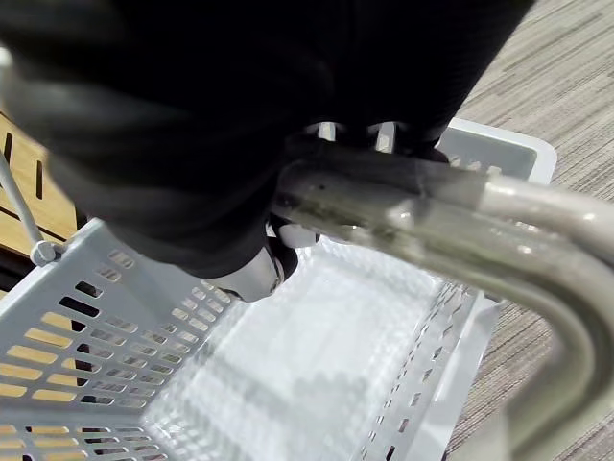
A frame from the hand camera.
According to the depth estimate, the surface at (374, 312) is 0.37 metres from the camera.
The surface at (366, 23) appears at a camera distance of 0.05 metres.
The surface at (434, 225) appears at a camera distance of 0.06 metres.
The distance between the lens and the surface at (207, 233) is 0.07 metres.
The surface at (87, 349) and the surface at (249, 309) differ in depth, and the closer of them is the surface at (87, 349).
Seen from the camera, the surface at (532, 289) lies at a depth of 0.06 metres.
